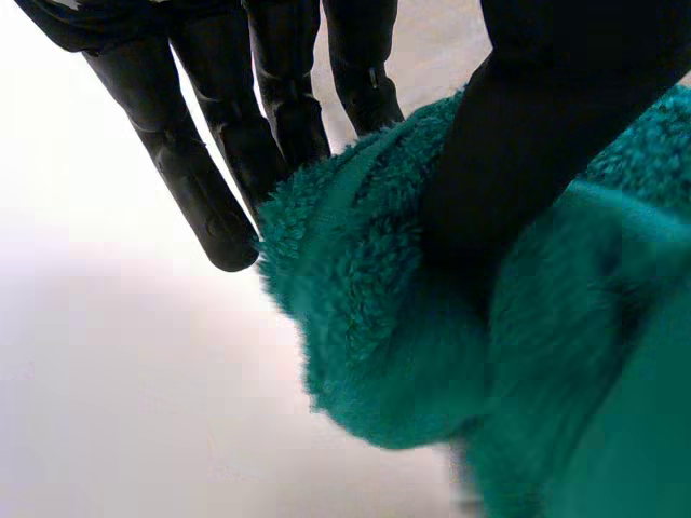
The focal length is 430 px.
- So how far away from us is pixel (x=438, y=93) in this picture? Reply in plain English.
- 515 mm from the camera.
- Checking: how far is pixel (x=476, y=38) from my camera right now? Reply in plain English.
- Somewhere near 508 mm.
- Estimate the real-world distance between pixel (x=438, y=93) and pixel (x=476, y=38). Reply in plain English.
- Estimated: 79 mm.
